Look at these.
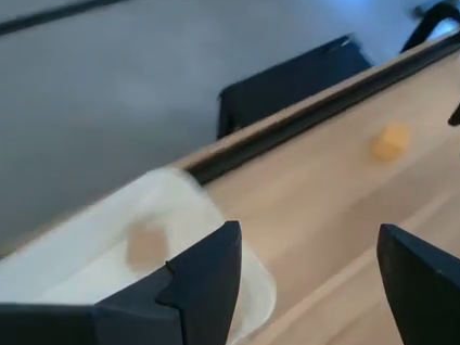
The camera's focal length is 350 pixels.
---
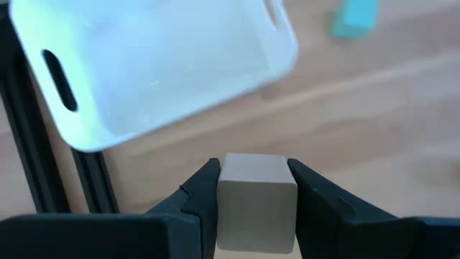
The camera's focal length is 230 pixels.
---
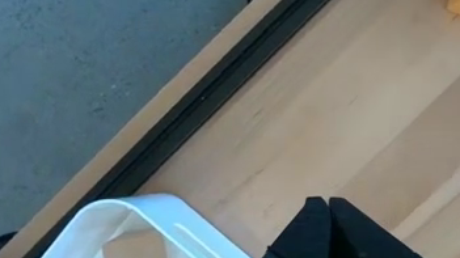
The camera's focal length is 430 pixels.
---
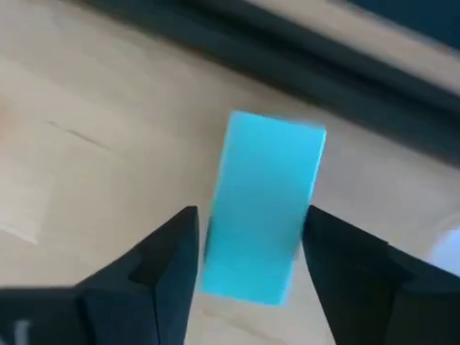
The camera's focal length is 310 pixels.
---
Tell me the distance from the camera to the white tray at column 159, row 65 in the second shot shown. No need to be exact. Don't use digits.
twenty-five centimetres
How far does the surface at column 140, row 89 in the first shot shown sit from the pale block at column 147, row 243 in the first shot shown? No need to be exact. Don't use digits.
one hundred twenty-one centimetres
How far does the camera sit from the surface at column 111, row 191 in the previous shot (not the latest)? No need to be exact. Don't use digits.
thirty-one centimetres
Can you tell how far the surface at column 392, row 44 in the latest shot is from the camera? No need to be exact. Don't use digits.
twelve centimetres
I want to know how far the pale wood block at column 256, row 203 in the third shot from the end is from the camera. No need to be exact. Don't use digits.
eight centimetres
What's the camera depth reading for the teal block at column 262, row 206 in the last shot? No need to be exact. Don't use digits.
ten centimetres
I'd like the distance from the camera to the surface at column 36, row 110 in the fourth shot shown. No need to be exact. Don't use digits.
twelve centimetres
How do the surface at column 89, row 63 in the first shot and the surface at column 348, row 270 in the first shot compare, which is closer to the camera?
the surface at column 348, row 270 in the first shot
